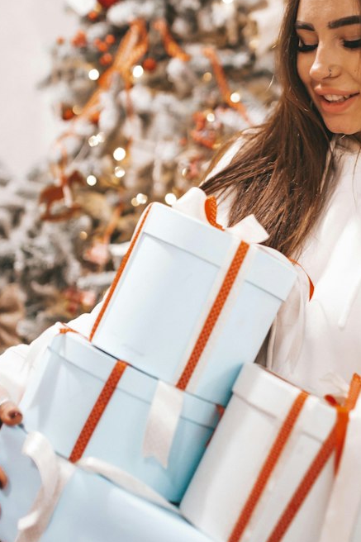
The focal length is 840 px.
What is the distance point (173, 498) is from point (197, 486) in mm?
63

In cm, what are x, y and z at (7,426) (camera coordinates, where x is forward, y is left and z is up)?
(109, 21, -19)

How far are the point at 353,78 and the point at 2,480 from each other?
726 millimetres

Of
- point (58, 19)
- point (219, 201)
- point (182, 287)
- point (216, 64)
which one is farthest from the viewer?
point (58, 19)

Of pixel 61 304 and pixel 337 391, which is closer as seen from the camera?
pixel 337 391

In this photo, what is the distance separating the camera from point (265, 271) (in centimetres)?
101

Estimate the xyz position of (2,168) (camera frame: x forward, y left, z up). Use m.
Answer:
(2.45, 0.51, 0.30)

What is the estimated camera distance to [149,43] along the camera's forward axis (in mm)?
2271

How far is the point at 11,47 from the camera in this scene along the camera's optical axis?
124 inches

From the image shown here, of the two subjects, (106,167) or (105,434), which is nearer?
(105,434)

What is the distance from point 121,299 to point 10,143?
230 cm

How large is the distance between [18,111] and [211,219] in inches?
89.4

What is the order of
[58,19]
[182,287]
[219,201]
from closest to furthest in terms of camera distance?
[182,287] < [219,201] < [58,19]

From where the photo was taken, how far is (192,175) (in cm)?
213

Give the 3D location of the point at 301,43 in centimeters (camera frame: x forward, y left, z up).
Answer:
(130, -19, 36)

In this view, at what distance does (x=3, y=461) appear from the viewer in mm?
1103

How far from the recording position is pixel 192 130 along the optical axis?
7.10 feet

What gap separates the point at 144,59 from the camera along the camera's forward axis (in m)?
2.27

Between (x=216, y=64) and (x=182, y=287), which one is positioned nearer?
(x=182, y=287)

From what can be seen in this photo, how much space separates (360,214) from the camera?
1.26 metres

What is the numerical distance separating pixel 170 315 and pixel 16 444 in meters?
0.26

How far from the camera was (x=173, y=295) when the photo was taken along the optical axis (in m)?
1.00

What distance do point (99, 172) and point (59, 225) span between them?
175mm
